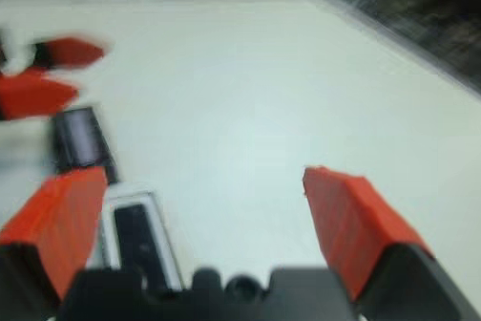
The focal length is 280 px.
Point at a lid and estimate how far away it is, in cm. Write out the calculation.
Location: (82, 139)
Edge pixels: (52, 157), (106, 142)
Size in pixels = √((106 - 52)² + (157 - 142)²) = 56 px
Physical size ≈ 5.0 cm
Depth = focal length · physical size / size in pixels = 280 · 5.0 / 56 = 25.0 cm
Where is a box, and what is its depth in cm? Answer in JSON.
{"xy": [116, 239], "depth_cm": 21.7}
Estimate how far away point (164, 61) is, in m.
0.457
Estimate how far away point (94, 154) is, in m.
0.263
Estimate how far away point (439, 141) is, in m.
0.402
